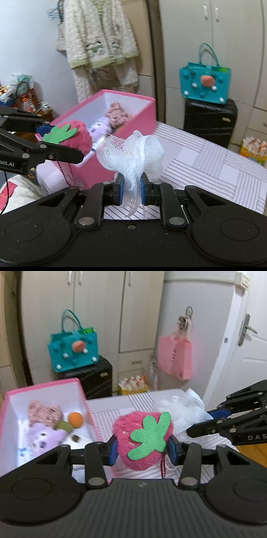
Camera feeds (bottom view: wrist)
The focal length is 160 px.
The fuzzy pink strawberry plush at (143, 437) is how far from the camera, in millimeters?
Approximately 133 mm.
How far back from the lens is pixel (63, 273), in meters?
Approximately 0.650 m.
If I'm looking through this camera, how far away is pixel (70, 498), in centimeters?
Approximately 4.7 cm.
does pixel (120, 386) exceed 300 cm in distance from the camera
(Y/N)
N.
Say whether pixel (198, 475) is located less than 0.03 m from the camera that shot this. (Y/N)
N.
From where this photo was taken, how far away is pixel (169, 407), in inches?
Approximately 8.0 in.
